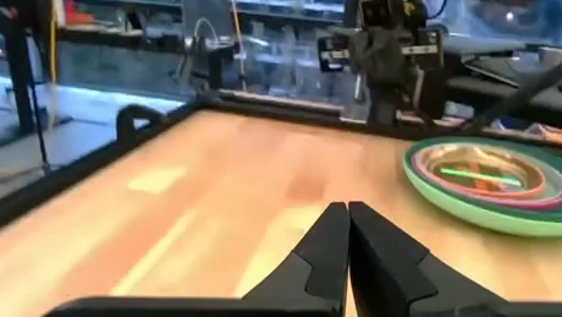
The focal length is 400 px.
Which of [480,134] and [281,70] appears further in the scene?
[281,70]

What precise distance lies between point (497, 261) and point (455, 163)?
7.18 inches

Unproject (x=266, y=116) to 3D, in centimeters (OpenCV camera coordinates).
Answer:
(-2.7, -8.3, 79.2)

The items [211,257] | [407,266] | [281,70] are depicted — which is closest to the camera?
[407,266]

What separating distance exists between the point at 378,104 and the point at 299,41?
272.9 cm

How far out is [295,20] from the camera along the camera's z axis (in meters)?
3.27

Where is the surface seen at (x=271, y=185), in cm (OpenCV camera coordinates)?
(-1.1, 3.5, 52.7)

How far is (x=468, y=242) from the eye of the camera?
0.43 meters

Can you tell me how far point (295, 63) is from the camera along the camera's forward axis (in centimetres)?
338.2

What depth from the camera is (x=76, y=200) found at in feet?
1.51

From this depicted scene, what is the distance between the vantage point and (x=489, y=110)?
683 mm

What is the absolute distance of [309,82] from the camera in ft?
11.19

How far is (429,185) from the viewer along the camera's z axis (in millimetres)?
468

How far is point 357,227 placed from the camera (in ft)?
0.28

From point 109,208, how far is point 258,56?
3.11m

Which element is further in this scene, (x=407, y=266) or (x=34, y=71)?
(x=34, y=71)

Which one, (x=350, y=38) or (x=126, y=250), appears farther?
(x=350, y=38)

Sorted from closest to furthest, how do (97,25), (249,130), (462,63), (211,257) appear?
(211,257)
(249,130)
(462,63)
(97,25)

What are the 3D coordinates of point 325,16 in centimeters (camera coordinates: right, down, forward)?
(37.3, -117.7, 322.8)

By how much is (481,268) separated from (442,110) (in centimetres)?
74.7

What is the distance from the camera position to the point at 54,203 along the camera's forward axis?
448 mm

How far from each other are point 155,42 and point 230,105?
1.49 m

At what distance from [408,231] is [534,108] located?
67.3cm
